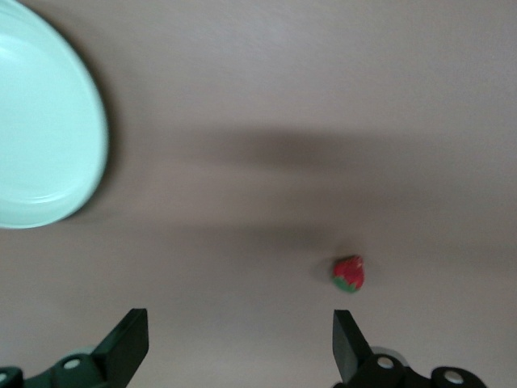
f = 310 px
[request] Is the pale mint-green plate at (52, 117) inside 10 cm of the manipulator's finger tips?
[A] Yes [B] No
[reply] [B] No
